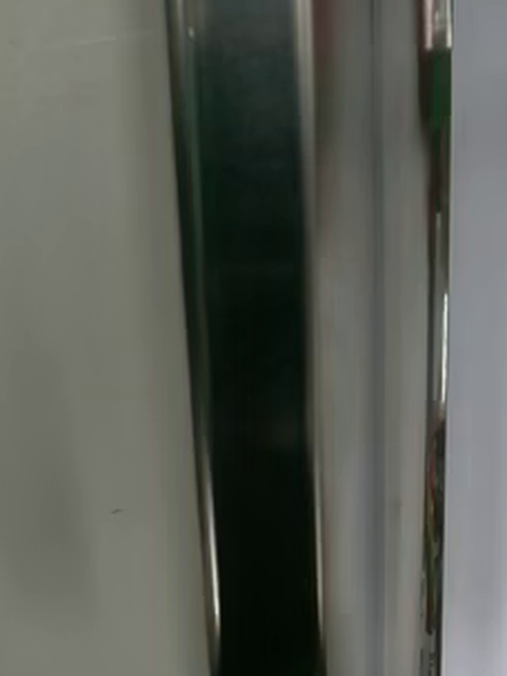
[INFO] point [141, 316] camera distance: 11.0 cm
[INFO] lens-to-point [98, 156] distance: 10.6 cm
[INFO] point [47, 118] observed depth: 10.6 cm
